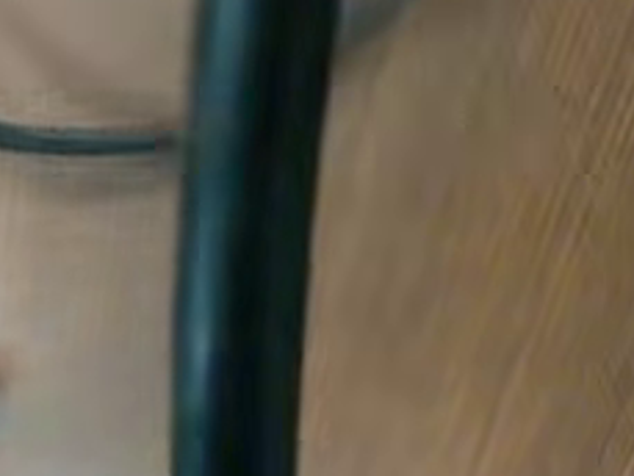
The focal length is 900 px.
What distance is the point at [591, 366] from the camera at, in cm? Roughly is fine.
about 19 cm
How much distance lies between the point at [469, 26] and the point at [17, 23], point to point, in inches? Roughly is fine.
about 4 in
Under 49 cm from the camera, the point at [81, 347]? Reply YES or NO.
YES
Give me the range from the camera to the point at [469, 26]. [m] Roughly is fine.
about 0.19 m
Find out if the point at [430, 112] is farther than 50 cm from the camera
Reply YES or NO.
NO
